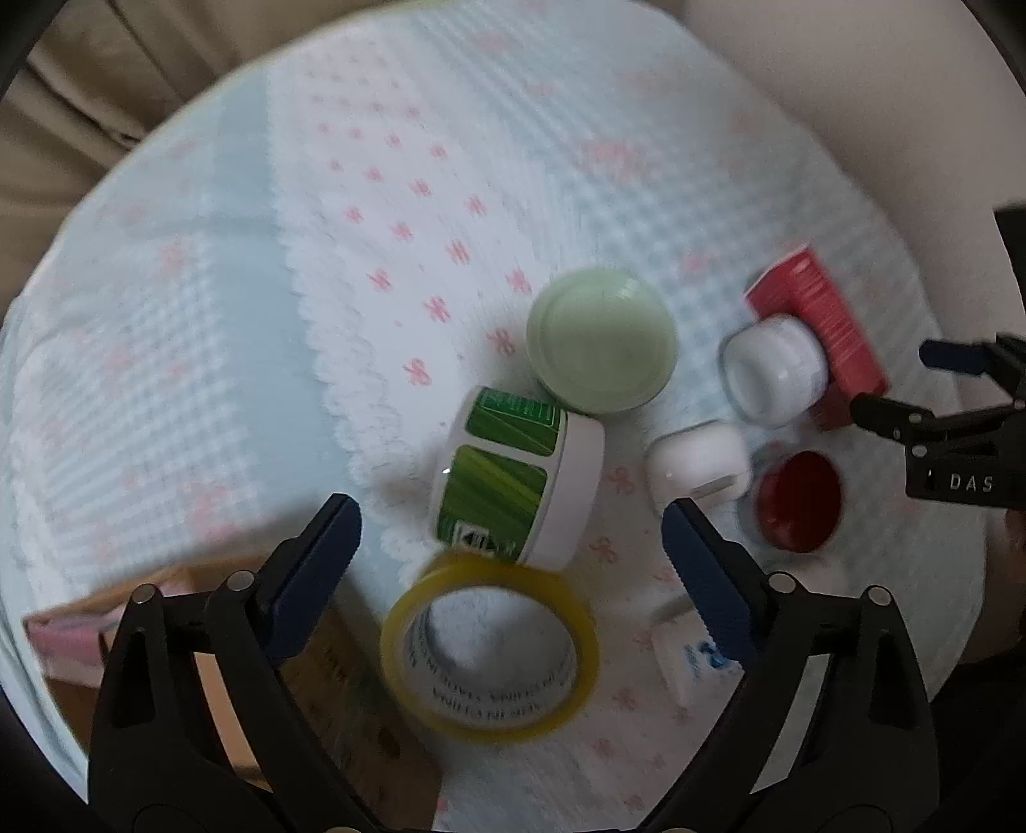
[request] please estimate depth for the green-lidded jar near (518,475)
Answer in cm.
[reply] 13.7 cm, roughly.
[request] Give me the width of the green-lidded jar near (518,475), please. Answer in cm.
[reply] Approximately 5.8 cm.
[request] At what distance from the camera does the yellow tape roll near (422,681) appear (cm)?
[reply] That's 15.0 cm.
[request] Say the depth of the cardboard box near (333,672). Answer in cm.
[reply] Depth: 14.0 cm.
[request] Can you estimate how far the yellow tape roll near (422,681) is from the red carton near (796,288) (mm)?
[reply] Estimated: 283 mm.
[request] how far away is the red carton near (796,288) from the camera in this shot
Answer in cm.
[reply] Depth: 17.3 cm.
